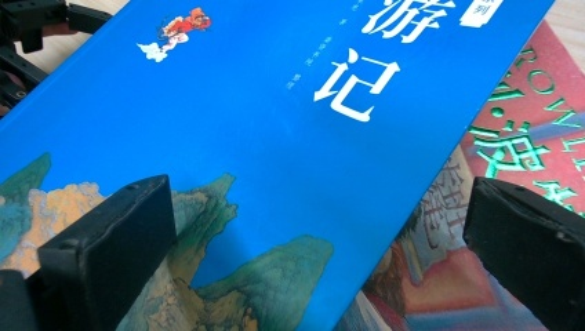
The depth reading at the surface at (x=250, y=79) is 4.8 inches.
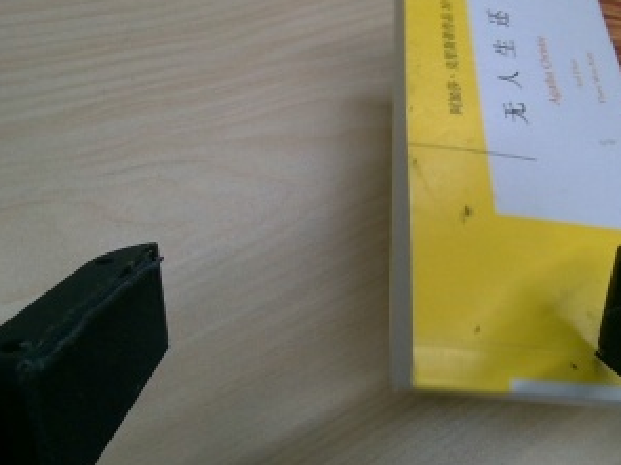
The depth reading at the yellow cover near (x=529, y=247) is 4.1 inches.
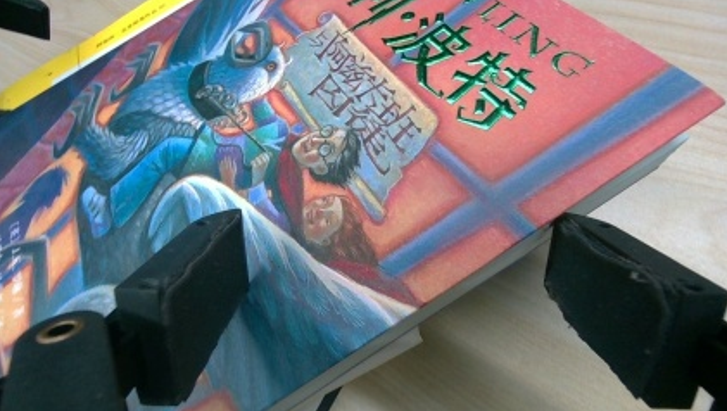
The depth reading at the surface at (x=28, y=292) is 4.8 inches.
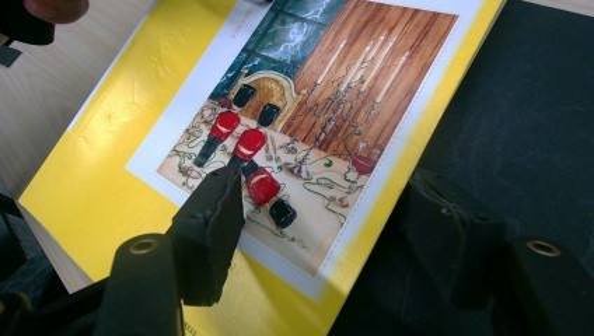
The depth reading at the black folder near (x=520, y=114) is 4.3 inches.
